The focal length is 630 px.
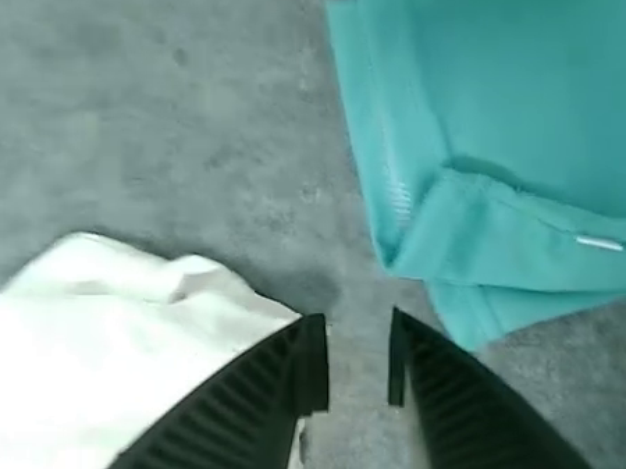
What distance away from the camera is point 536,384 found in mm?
240

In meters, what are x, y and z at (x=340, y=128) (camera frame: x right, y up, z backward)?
(0.010, 0.039, -0.230)

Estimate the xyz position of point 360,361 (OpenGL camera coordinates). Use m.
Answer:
(0.019, -0.050, -0.247)

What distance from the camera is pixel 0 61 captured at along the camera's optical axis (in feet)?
0.800

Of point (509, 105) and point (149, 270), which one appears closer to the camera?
point (509, 105)

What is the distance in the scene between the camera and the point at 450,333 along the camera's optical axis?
0.236 m

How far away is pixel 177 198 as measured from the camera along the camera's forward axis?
24.4 centimetres

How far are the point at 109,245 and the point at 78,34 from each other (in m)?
0.078

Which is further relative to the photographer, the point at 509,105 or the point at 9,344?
the point at 9,344

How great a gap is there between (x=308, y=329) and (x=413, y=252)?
110 mm

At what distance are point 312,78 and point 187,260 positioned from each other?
0.082 meters

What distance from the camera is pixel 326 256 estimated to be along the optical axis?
24.0cm

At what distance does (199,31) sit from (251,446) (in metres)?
0.175

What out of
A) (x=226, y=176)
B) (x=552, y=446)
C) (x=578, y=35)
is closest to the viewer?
(x=552, y=446)

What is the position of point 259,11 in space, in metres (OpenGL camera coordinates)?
(-0.019, 0.080, -0.227)

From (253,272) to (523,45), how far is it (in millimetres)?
130

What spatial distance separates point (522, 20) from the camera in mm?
213

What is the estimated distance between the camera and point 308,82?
0.229m

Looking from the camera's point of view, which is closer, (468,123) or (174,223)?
(468,123)

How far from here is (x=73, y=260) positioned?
246 mm

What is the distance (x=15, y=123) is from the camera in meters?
0.247

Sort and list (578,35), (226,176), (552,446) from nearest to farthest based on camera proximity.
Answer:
(552,446) → (578,35) → (226,176)

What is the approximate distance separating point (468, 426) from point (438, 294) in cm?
14.3
